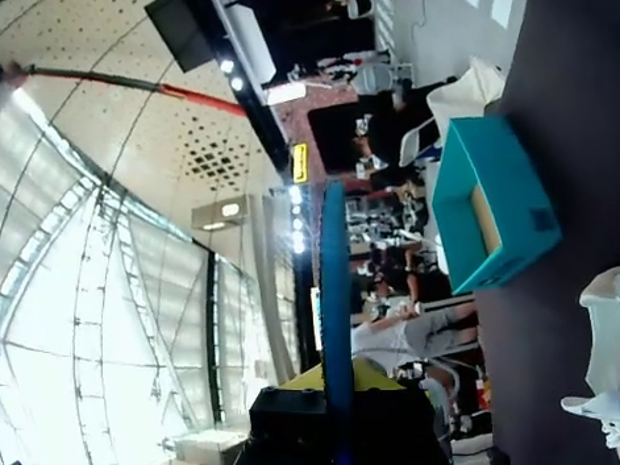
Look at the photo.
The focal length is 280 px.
The picture puts the spot at (396, 40) at a depth of 3.73 m.
Checking the spot at (188, 364) against the spot at (209, 187), the farther from the camera turns out to be the spot at (209, 187).
Comparing the spot at (383, 282) with the spot at (331, 353), the object at greater depth is the spot at (383, 282).
The 3D distance between the spot at (396, 40) and the spot at (331, 353) comes to 5.14 m.
The spot at (171, 196) appears at a camera distance of 6.28 m.
By my estimate, the spot at (242, 129) is 5.78 m from the camera.
